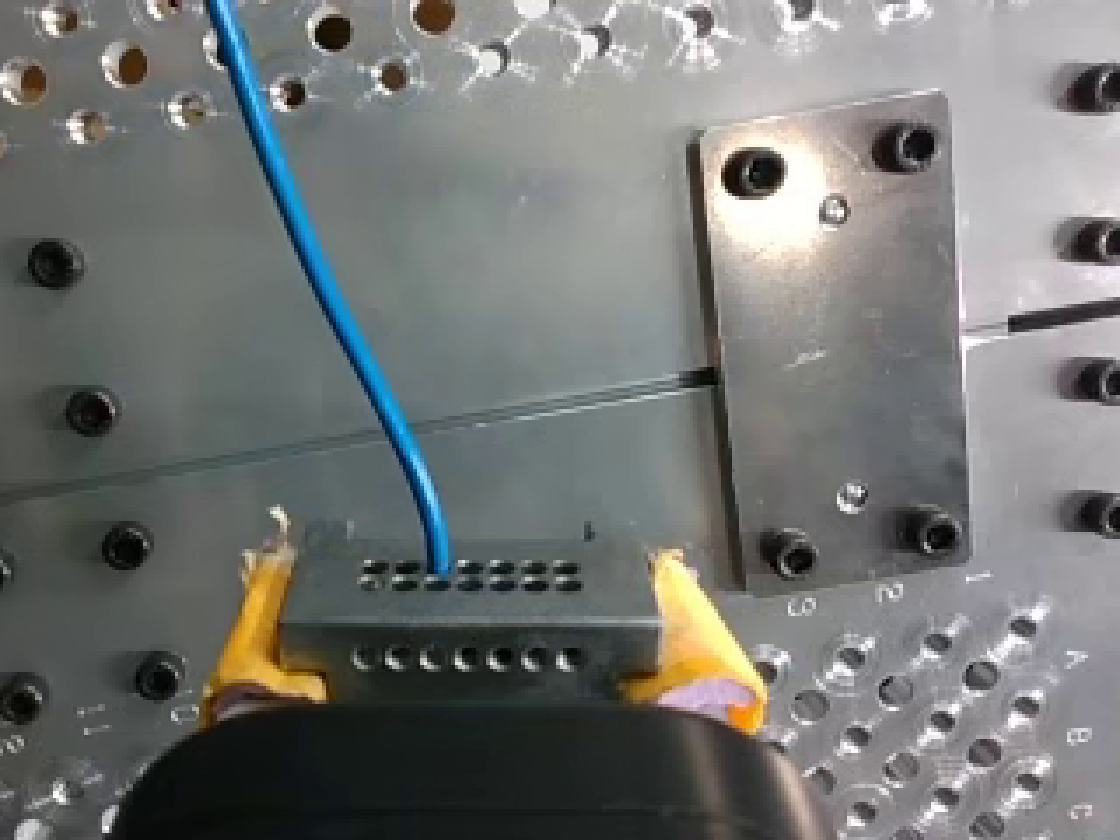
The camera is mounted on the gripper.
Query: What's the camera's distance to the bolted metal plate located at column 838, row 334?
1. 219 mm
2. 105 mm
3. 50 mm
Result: 1. 219 mm
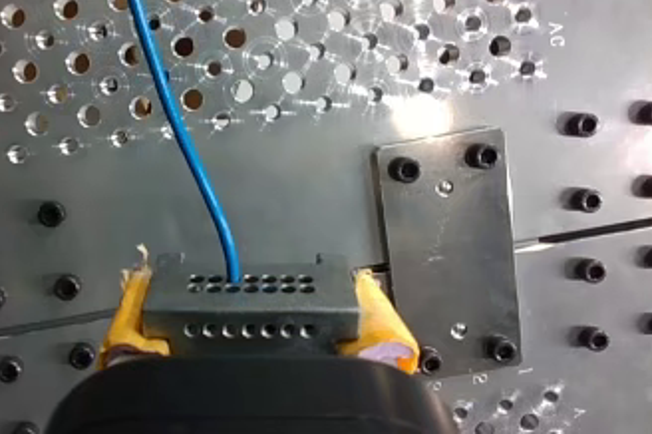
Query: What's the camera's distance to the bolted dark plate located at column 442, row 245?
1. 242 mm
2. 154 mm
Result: 1. 242 mm
